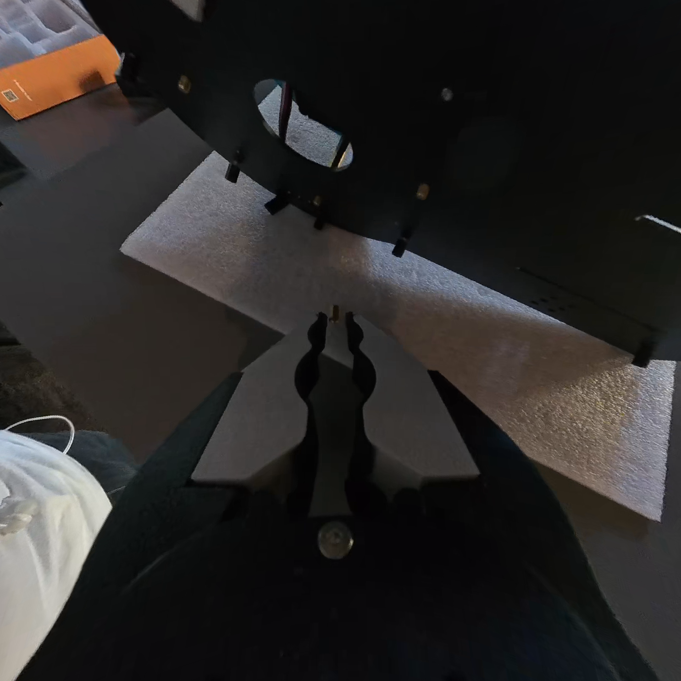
Identify the one closer to the camera: the surface at <352, 25> or the surface at <298, 373>. Answer: the surface at <352, 25>
From the camera's point of view, is the surface at <567, 145> or the surface at <637, 599> farther away? Answer: the surface at <637, 599>
From the camera, how far is the surface at <318, 70>? Round it. Answer: about 0.08m
Which is nearer to the camera, would you say: the surface at <323, 197> or the surface at <249, 452>? Answer: the surface at <249, 452>
Tell me how far it is between the surface at <352, 25> and the surface at <637, 599>. Round it. Answer: about 0.23m
Distance from the surface at <318, 70> to the surface at <249, 452>? Round it. Answer: about 0.10m
